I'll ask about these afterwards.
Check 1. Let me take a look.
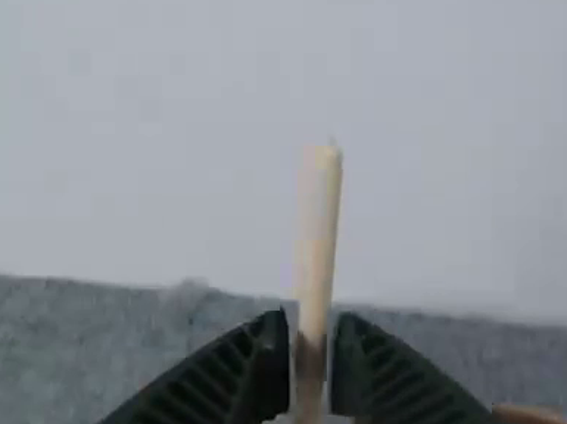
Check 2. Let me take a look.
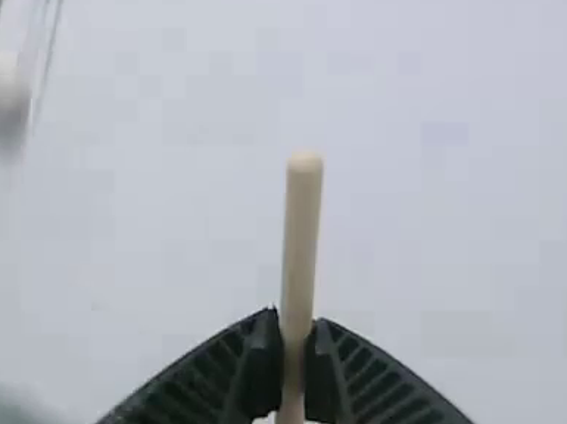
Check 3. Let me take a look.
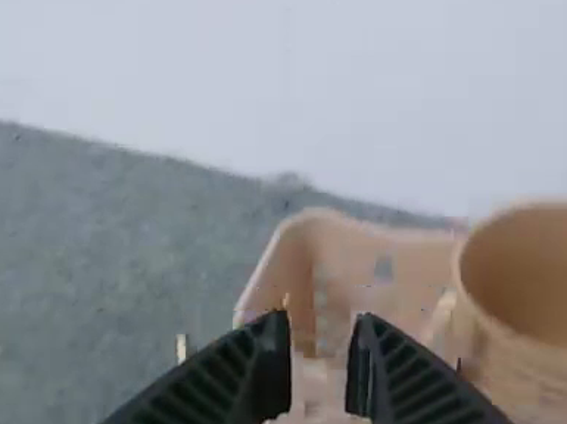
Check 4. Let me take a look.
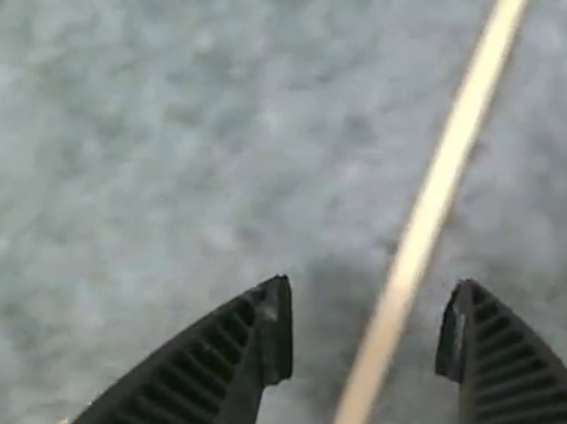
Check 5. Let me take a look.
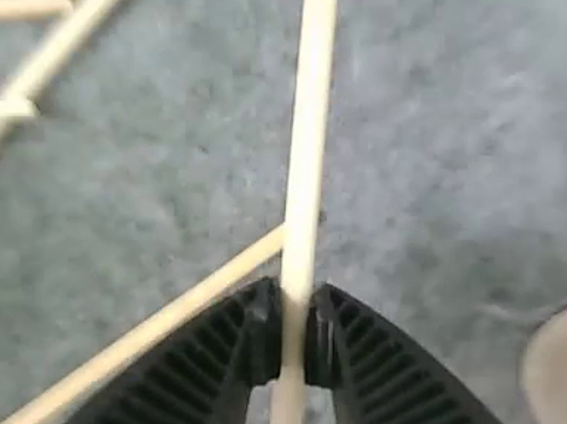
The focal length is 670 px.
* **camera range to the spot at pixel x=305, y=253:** 13.5 centimeters.
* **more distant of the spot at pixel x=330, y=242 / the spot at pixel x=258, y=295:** The spot at pixel x=330, y=242.
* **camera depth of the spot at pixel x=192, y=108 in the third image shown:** 54.1 centimeters.
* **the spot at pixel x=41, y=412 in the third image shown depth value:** 37.8 centimeters.
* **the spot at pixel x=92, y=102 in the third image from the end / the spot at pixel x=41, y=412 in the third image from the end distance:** 28.4 centimeters.
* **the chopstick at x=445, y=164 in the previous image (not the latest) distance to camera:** 15.4 centimeters.
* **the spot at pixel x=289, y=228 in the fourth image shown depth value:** 15.1 centimeters.
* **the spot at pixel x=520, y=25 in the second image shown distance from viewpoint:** 44.2 centimeters.
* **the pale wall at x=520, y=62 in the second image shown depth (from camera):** 44.5 centimeters.
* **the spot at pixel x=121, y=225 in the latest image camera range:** 20.4 centimeters.
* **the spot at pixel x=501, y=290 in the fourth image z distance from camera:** 15.8 centimeters.
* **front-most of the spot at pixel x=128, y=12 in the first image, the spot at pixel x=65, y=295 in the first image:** The spot at pixel x=128, y=12 in the first image.
